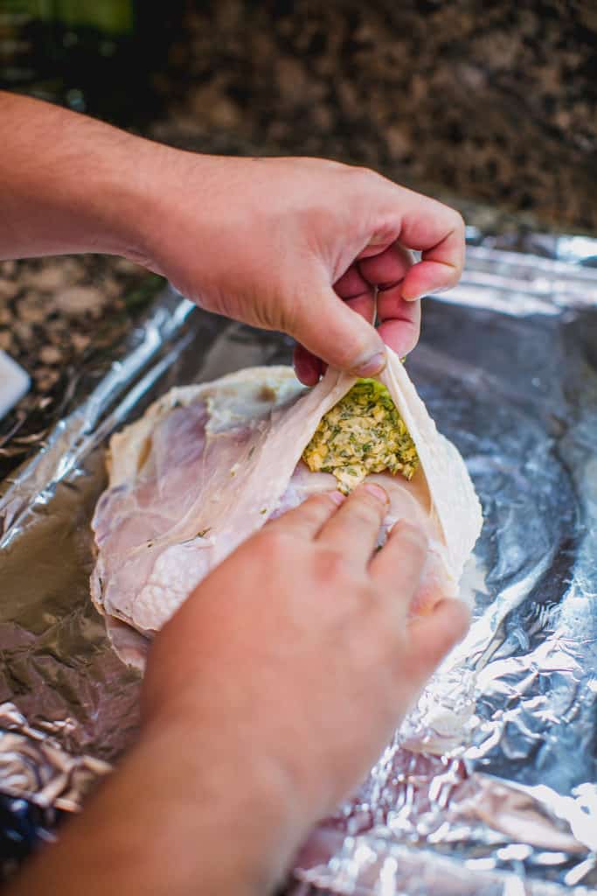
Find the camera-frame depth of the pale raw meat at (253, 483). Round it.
0.52 m.

